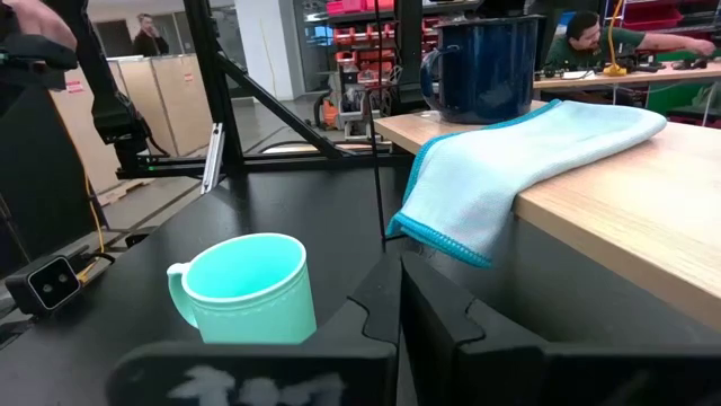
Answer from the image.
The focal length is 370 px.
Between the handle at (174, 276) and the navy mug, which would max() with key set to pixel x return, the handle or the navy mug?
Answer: The navy mug
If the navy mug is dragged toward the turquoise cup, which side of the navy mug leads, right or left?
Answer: Left
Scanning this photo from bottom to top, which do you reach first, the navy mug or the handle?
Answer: The handle
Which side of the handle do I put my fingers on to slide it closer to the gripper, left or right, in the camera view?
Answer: Left
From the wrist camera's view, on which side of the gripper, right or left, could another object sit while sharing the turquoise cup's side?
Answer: Left
